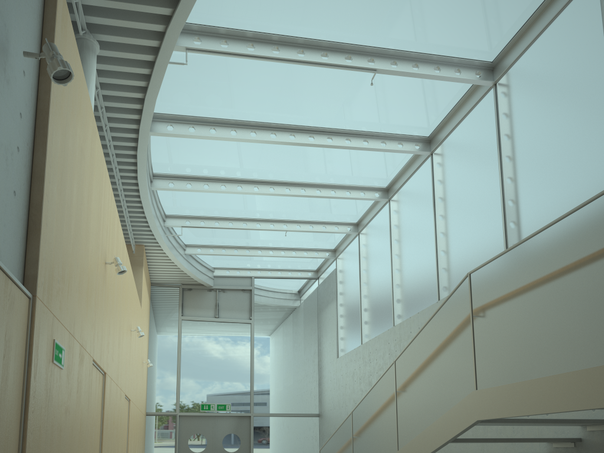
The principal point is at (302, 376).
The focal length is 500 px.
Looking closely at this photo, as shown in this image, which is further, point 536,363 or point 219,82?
point 219,82

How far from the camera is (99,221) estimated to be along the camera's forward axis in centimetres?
488

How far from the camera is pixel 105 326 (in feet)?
17.9

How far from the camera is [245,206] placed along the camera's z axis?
10238 millimetres

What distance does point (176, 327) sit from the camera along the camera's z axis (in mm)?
13618

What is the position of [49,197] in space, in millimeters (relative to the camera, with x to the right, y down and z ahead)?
(-1519, -1076, 3019)

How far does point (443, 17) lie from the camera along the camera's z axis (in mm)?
5728

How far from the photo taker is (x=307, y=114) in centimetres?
734

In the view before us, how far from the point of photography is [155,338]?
1344cm

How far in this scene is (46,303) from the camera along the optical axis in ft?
9.90

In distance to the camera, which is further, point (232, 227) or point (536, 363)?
point (232, 227)

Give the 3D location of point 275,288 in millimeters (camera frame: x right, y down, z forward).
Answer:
(-757, -2550, 14460)

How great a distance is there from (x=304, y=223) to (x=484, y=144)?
5.05 meters

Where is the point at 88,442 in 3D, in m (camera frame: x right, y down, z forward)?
(-1.95, 0.60, 4.57)

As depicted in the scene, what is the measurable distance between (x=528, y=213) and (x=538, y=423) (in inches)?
113

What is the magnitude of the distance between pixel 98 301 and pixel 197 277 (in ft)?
27.4

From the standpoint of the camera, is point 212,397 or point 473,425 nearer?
point 473,425

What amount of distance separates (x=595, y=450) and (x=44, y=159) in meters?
5.12

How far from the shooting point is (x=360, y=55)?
6156mm

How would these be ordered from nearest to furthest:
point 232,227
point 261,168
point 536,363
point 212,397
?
point 536,363 < point 261,168 < point 232,227 < point 212,397

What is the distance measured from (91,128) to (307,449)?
35.3 feet

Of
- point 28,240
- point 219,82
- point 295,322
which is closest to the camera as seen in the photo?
point 28,240

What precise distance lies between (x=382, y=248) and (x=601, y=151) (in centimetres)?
543
